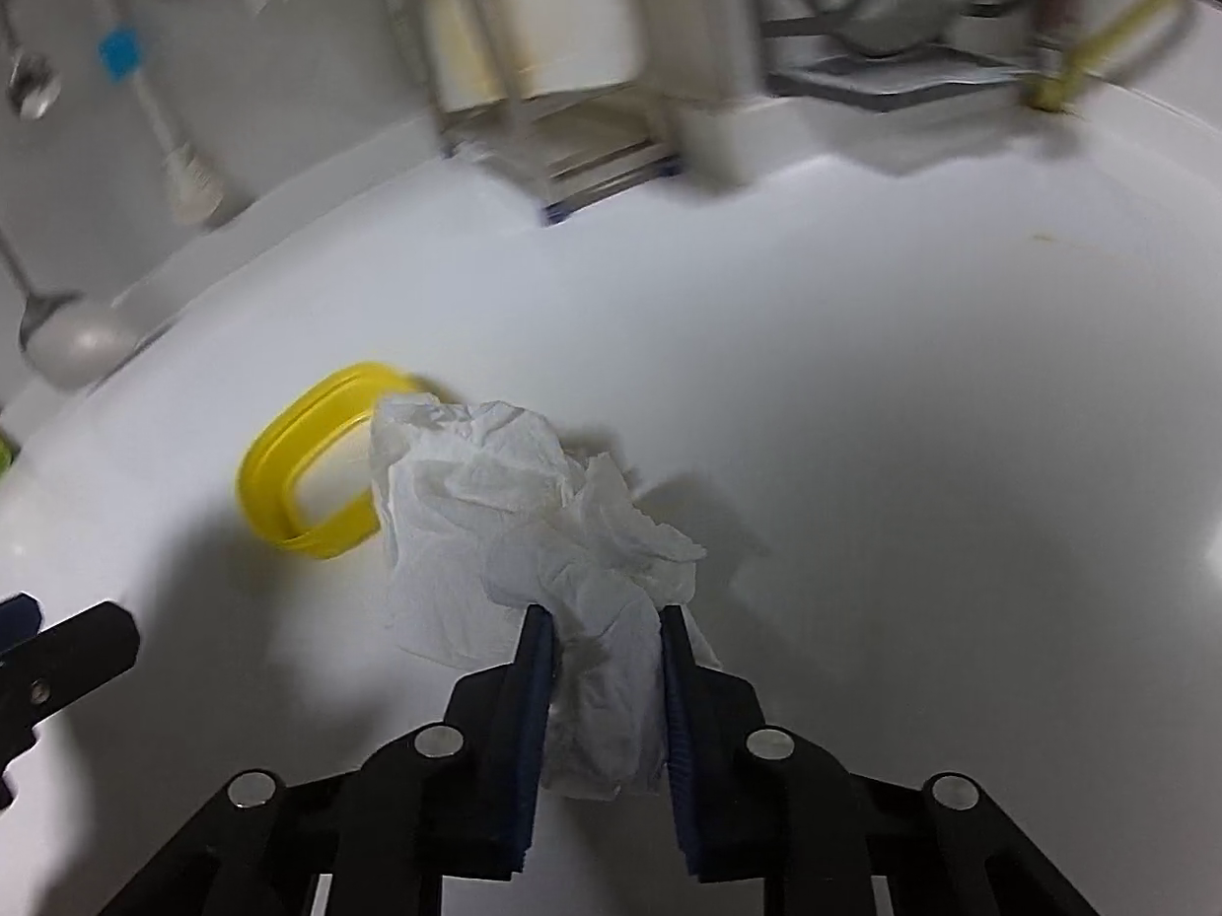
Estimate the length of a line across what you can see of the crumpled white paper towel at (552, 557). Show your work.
Physical size: about 6.1 cm
Opposite edges: (447, 668), (626, 482)
Size in pixels = sqrt((626 - 447)^2 + (668 - 482)^2) = 258 px
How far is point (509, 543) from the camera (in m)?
0.126
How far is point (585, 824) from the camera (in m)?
0.115
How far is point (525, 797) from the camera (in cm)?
7.3
